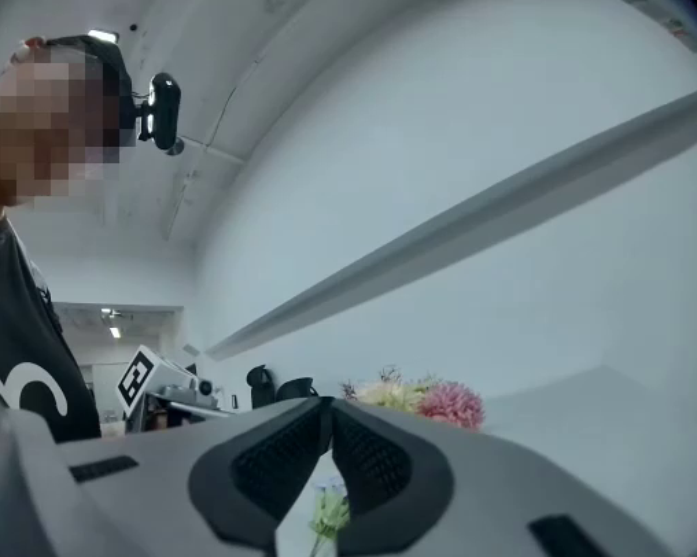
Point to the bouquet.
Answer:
(415, 397)

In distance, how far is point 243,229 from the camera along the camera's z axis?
1642 mm

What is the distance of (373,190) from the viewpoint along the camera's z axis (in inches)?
36.48

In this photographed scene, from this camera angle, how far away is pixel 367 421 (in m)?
0.077

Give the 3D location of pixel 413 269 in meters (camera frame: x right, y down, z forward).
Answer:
(0.295, -0.043, 0.931)

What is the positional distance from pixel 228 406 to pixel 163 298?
154.4cm

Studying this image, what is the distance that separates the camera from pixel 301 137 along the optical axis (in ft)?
4.300

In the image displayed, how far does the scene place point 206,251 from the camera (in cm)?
219.5

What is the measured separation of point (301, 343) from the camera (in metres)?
1.296

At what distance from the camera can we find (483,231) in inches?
30.46

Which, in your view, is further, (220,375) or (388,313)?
(220,375)

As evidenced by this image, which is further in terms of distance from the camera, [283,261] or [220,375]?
[220,375]

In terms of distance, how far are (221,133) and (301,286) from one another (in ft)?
5.221

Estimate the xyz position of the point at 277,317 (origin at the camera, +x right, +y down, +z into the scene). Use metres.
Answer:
(-0.524, 0.287, 1.461)

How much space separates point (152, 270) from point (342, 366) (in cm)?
264.8

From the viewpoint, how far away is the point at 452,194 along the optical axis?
28.32 inches

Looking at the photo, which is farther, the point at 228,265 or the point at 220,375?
the point at 220,375

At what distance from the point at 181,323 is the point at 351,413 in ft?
10.229
